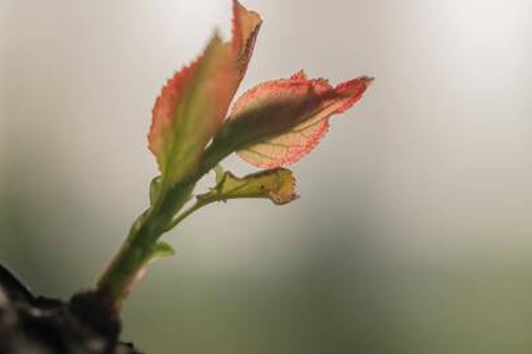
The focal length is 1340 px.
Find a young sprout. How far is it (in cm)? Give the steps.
Pixel: (219, 135)
Edges: (97, 287), (299, 72)
Span in the image = sqrt((299 - 97)^2 + (287 - 72)^2) = 295 px
True span ≈ 4.2 cm
Depth = focal length * true span / span in the image = 1340 * 4.2 / 295 = 19.1 cm
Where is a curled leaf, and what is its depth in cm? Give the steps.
Pixel: (284, 118)
Edges: (208, 153), (372, 78)
Span in the image = sqrt((372 - 208)^2 + (153 - 78)^2) = 180 px
True span ≈ 2.6 cm
Depth = focal length * true span / span in the image = 1340 * 2.6 / 180 = 19.4 cm
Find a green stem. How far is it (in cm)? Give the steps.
Pixel: (141, 244)
Edges: (108, 295), (186, 182)
Span in the image = sqrt((186 - 108)^2 + (295 - 182)^2) = 137 px
True span ≈ 1.9 cm
Depth = focal length * true span / span in the image = 1340 * 1.9 / 137 = 18.6 cm
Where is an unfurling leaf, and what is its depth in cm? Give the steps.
Pixel: (200, 96)
Edges: (161, 173), (246, 8)
Span in the image = sqrt((246 - 161)^2 + (173 - 8)^2) = 186 px
True span ≈ 2.5 cm
Depth = focal length * true span / span in the image = 1340 * 2.5 / 186 = 18.0 cm
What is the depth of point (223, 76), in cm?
18.0
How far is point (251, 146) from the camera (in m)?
0.197
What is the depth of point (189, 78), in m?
0.179
